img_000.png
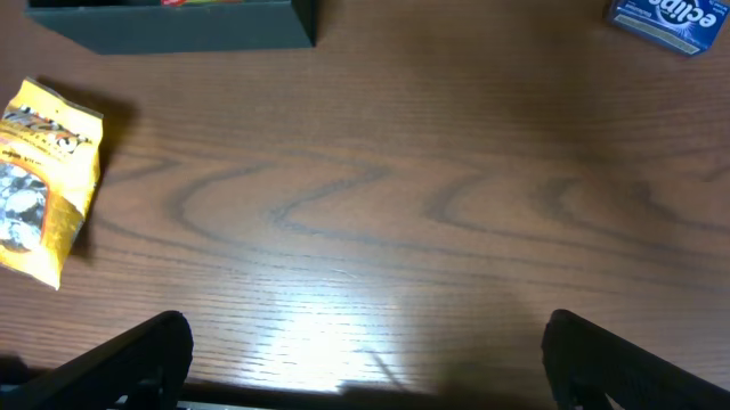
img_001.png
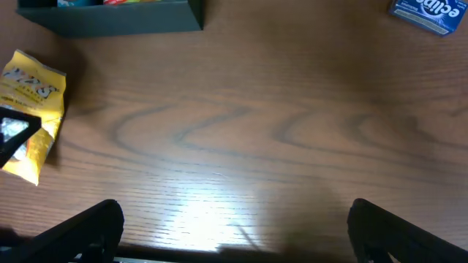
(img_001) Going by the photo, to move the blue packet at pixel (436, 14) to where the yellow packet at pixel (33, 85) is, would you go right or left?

left

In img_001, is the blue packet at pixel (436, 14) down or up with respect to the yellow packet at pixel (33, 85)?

up

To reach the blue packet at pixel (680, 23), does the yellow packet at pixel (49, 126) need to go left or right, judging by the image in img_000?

right

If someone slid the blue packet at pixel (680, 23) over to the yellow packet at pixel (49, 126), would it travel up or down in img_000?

down

